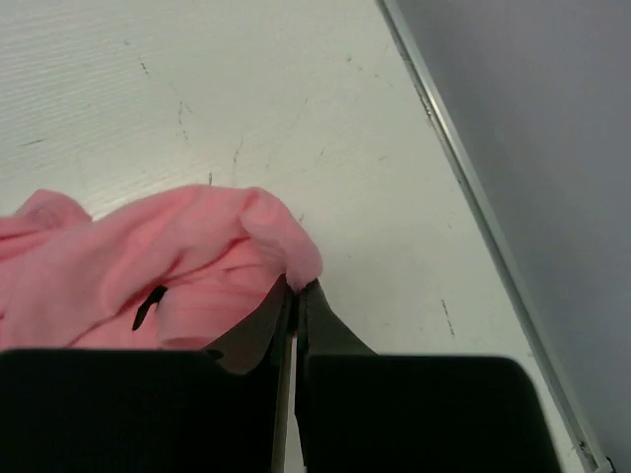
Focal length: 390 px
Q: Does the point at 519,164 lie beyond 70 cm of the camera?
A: No
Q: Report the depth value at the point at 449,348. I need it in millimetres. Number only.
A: 274
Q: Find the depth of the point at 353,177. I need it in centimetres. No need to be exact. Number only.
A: 26
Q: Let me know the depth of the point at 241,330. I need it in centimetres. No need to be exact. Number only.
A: 9
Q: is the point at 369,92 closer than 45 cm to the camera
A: Yes
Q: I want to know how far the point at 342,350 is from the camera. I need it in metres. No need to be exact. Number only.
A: 0.08
